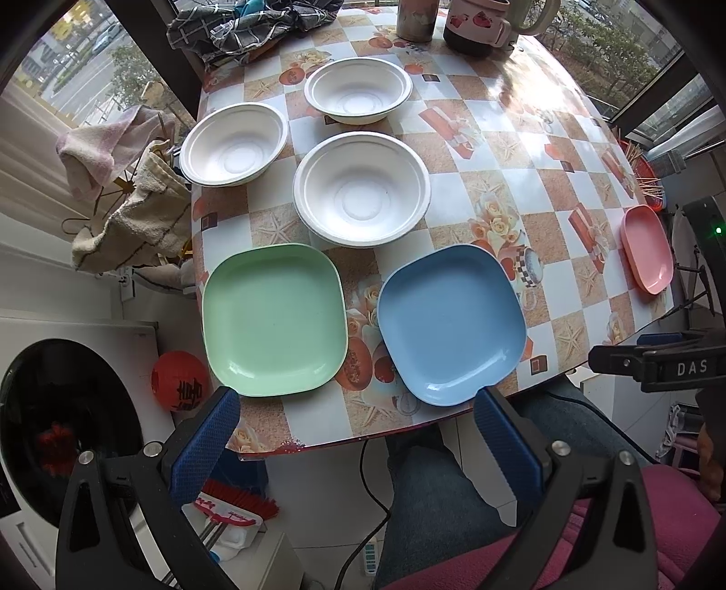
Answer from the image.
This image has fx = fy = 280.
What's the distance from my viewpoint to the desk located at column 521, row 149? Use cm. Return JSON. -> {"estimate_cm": 24.0}
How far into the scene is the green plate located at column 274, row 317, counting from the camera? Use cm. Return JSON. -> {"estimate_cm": 23.0}
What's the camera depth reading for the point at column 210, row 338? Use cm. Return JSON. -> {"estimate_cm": 22.6}
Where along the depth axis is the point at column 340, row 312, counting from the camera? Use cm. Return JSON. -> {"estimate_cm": 22.9}
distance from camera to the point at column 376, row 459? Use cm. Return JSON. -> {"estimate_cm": 72.7}
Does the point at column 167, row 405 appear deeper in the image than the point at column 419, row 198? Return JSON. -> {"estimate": true}
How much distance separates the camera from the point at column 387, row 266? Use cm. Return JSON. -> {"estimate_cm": 23.2}
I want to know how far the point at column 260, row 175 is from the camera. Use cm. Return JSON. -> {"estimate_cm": 24.4}
